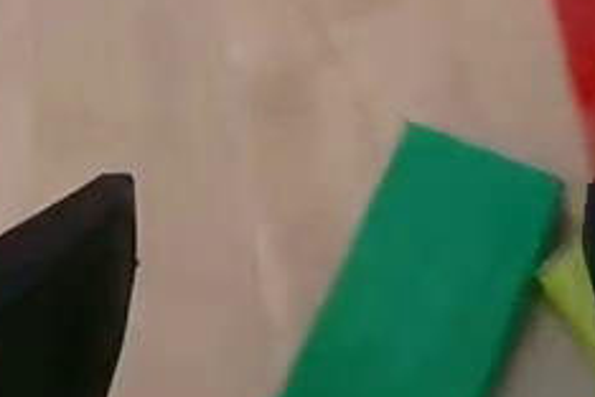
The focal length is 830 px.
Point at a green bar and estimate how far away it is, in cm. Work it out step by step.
Pixel: (415, 319)
Endpoints: (327, 293), (505, 369)
Size in the image = √((505 - 327)² + (369 - 293)²) = 194 px
True size ≈ 3.0 cm
Depth = focal length · true size / size in the image = 830 · 3.0 / 194 = 12.8 cm
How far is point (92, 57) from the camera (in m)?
0.186
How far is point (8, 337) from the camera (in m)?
0.066
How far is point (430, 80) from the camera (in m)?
0.160
